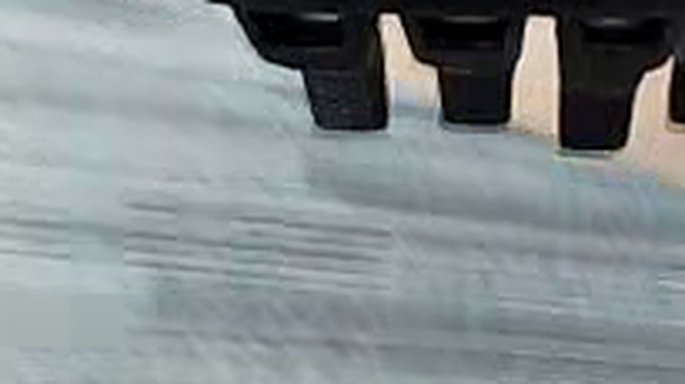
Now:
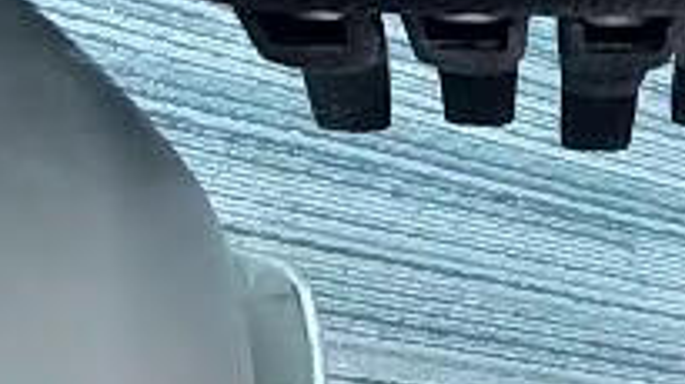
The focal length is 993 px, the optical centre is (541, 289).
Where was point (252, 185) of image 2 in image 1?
out of view
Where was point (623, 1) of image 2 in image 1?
on the gripper
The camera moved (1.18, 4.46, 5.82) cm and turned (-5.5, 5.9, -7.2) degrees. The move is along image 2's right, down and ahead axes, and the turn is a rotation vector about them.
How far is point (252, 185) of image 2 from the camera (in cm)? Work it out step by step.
Match in image 1: out of view, so can't triangulate
Estimated depth ≈ 48.4 cm
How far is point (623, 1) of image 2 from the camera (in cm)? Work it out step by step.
Match in image 1: it moves with the camera, so can't triangulate
Estimated depth ≈ 7.6 cm
